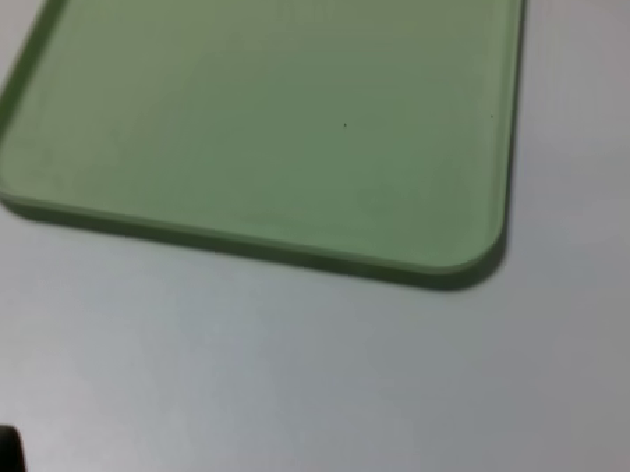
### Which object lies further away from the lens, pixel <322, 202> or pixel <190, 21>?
Pixel <190, 21>, I'd say.

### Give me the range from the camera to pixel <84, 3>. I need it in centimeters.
Looks like 50.7 cm.

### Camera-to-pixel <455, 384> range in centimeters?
It's 38.3 cm away.

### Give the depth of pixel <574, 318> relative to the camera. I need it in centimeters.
40.5 cm or so.

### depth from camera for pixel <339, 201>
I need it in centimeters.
Somewhere near 43.3 cm.

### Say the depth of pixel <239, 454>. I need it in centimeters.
36.2 cm, roughly.

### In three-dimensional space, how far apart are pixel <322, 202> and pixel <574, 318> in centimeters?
13.5 cm

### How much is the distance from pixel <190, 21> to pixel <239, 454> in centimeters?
It comes to 26.3 cm.

